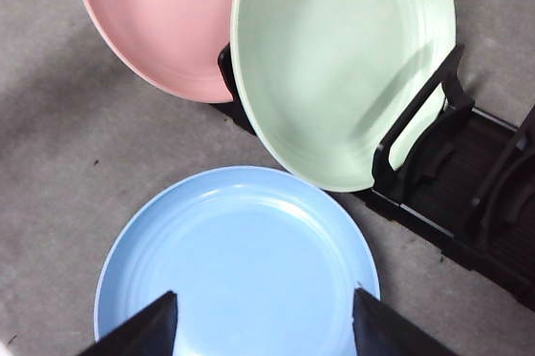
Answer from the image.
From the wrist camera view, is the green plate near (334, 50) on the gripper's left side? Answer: No
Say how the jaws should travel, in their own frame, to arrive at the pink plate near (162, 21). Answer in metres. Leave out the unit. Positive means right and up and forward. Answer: [-0.082, 0.081, 0.278]
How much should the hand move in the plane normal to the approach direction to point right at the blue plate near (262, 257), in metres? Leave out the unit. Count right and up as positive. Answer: [-0.001, -0.087]
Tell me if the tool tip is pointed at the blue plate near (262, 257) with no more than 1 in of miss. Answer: No
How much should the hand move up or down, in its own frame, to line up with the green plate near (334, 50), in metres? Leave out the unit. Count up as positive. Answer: 0.061
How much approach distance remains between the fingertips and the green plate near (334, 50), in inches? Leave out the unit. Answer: 8.8
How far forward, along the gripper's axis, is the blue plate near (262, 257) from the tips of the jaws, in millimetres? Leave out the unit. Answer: 187
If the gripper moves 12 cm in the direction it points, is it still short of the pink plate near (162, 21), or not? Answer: Yes
